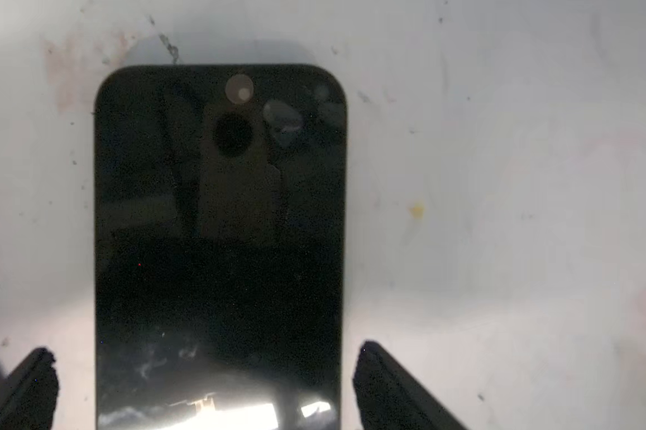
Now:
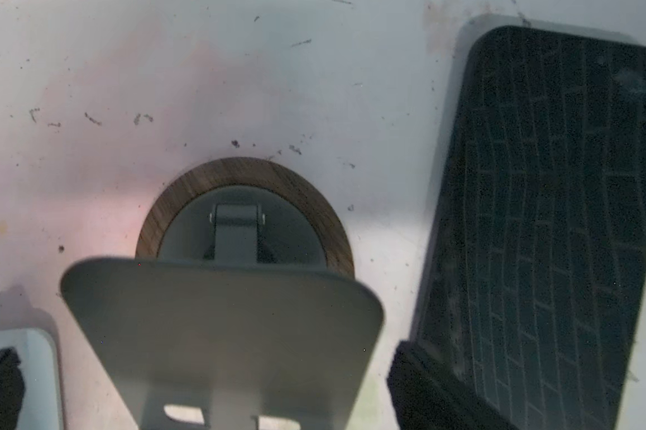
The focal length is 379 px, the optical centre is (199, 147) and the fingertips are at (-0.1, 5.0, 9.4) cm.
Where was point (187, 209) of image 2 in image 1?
out of view
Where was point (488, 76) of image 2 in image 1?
[116, 139]
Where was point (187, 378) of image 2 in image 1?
out of view
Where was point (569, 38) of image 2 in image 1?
[201, 70]
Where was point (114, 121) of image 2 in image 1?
out of view
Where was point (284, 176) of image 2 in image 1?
out of view
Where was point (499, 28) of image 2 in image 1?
[116, 72]
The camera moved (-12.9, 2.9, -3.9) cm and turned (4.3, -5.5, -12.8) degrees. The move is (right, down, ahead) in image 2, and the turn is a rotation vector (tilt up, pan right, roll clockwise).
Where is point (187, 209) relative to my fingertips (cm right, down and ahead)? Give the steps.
In image 1: out of view, so can't triangulate
Depth ≈ 16.4 cm
Right of the camera ≈ -0.5 cm
Down from the camera ≈ 2.5 cm
Offset = (right, down, depth) − fingertips = (-0.5, 2.5, 16.4) − (-0.1, 5.0, 9.4) = (-0.4, -2.5, 7.0) cm
Between the fingers? no
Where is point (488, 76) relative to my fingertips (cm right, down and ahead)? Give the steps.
In image 1: (116, 139)
Lens distortion: small
Without the rotation = (116, 139) rotated by (-4.3, 5.5, 12.8) degrees = (154, 153)
Parallax in x = 154 − 488 = -334 px
Pixels from centre = 154 − 199 = -45 px
Depth = (focal length × move right − pixels from centre × move ahead) ÷ parallax = (379 × (-12.9) − (-45) × (-3.9)) ÷ (-334) = (-4889.1 − 175.5) ÷ (-334) = -5064.6 ÷ (-334) = 15.2 cm
Right of the camera = (x − centre x) × depth ÷ focal length = (488 − 199) × 15.2 ÷ 379 = 11.6 cm
Down from the camera = (y − centre y) × depth ÷ focal length = (76 − 147) × 15.2 ÷ 379 = -2.8 cm
Offset = (right, down, depth) − fingertips = (11.6, -2.8, 15.2) − (-0.1, 5.0, 9.4) = (11.7, -7.8, 5.8) cm
Between the fingers? no
